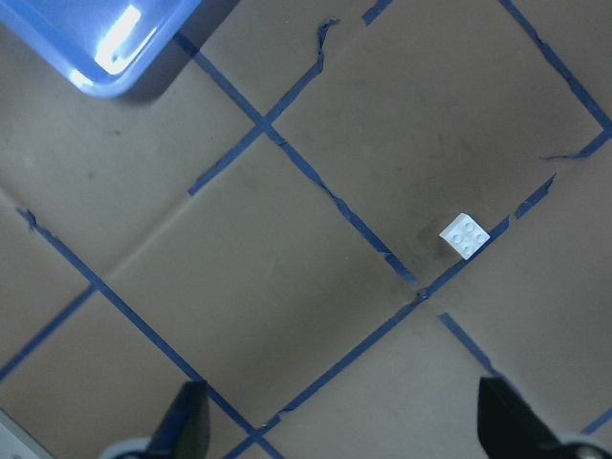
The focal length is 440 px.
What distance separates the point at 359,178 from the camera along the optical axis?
0.44 metres

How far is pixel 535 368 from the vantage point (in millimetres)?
469

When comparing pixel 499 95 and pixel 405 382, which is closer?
pixel 499 95

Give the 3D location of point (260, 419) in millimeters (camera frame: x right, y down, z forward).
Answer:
(-52, 208, 487)

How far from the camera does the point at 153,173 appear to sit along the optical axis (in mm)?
445

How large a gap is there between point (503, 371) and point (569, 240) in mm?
152

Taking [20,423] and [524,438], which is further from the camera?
[20,423]

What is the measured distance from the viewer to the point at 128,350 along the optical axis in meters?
0.48

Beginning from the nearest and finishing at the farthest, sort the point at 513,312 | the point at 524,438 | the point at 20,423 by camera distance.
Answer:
the point at 524,438
the point at 513,312
the point at 20,423

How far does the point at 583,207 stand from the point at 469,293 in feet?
0.46

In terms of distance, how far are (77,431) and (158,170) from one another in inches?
12.14

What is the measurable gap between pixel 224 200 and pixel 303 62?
154 millimetres

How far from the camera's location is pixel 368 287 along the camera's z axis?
1.504 ft

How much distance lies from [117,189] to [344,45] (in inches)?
10.43

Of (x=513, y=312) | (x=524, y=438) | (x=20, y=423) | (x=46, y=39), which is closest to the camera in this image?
(x=524, y=438)

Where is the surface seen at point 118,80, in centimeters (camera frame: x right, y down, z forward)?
(-17.1, -13.4, 40.0)

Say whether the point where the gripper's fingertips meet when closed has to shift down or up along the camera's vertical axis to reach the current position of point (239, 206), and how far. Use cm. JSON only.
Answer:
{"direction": "up", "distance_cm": 8.1}

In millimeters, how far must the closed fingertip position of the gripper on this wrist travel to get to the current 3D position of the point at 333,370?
328

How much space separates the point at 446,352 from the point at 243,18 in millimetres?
390

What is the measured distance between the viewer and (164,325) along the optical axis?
47.1cm

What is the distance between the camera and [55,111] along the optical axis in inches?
17.23

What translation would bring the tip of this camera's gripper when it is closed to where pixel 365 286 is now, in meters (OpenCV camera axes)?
(0.048, 0.001, 0.298)

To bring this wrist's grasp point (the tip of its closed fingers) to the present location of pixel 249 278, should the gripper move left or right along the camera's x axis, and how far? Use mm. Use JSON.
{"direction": "left", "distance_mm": 73}

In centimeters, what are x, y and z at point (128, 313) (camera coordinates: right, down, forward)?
(-19.0, 8.8, 47.0)

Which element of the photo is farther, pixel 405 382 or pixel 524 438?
pixel 405 382

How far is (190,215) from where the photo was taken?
1.479 feet

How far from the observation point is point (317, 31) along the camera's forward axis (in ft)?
1.37
